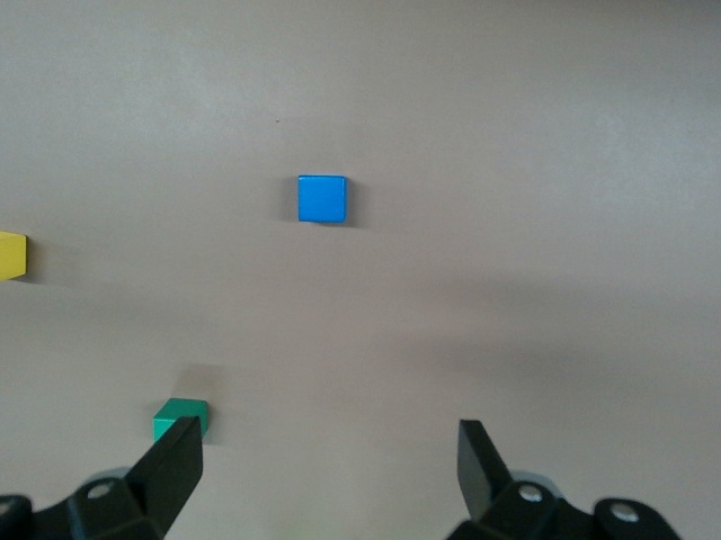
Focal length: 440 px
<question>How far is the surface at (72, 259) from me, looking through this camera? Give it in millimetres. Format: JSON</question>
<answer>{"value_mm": 535}</answer>
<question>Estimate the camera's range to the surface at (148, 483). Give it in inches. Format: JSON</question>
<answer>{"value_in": 4.4}</answer>
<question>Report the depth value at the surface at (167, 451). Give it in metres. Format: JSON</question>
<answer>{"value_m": 0.125}</answer>
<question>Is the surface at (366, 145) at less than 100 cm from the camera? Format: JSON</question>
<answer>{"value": true}</answer>
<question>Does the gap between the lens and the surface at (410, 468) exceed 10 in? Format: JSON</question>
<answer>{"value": true}</answer>
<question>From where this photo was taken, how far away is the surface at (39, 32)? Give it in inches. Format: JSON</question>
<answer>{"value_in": 18.8}</answer>
